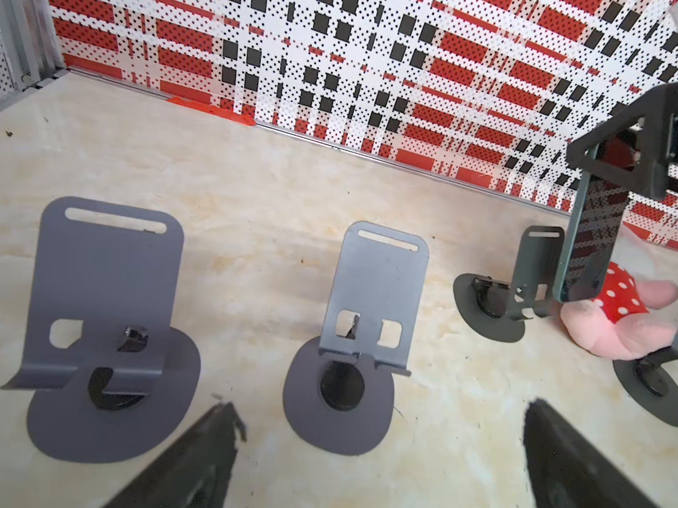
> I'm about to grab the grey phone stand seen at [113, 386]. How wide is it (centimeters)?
10.2 centimeters
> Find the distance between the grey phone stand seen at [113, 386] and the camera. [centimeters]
17.2 centimeters
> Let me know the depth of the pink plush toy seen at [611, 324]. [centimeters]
35.0 centimeters
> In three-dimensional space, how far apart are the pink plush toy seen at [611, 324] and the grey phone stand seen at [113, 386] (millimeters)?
406 millimeters
